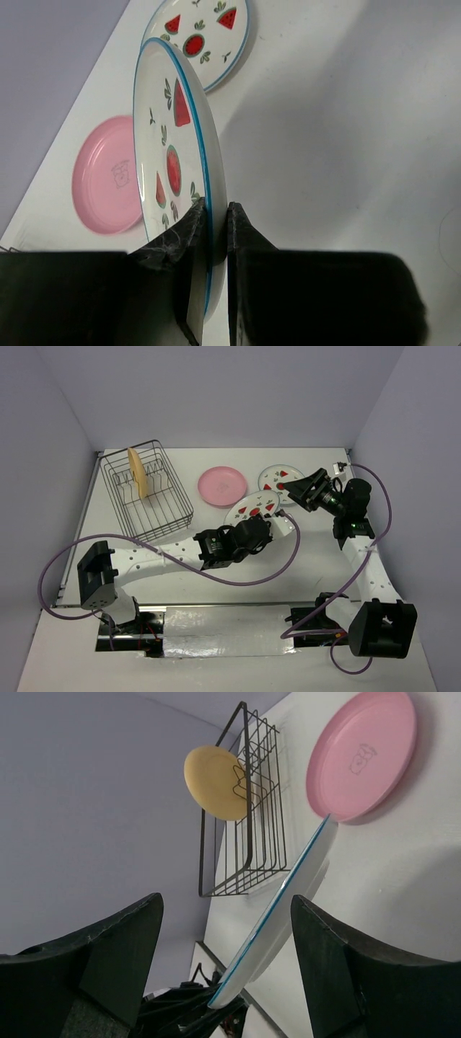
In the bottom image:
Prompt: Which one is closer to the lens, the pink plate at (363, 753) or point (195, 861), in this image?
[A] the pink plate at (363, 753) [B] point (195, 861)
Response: A

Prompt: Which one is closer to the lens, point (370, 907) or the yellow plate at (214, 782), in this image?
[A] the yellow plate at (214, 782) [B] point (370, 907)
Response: B

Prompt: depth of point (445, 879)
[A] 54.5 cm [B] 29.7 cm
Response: B

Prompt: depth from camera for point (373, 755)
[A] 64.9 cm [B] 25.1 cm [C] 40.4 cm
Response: C

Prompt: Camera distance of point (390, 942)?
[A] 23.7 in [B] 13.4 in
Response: B

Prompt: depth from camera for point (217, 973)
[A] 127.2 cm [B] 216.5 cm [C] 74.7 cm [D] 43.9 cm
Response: C

